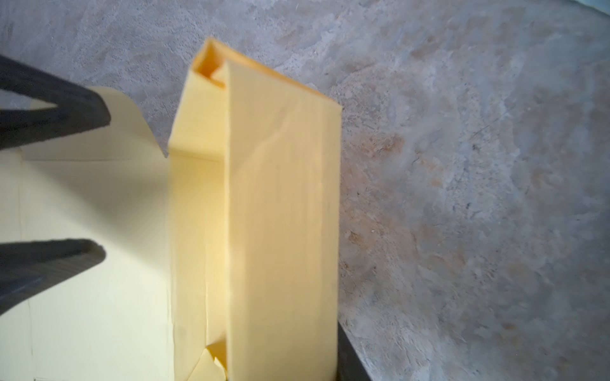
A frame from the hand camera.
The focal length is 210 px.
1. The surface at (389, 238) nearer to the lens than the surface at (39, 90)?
No.
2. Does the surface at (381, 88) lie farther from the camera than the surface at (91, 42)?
No.
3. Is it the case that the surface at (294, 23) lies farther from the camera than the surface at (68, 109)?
Yes.
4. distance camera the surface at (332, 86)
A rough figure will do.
Approx. 16 centimeters.
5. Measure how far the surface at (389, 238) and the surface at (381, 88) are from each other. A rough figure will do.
Approx. 10 centimeters.
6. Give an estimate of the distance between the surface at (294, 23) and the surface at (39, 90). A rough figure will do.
Approx. 16 centimeters.
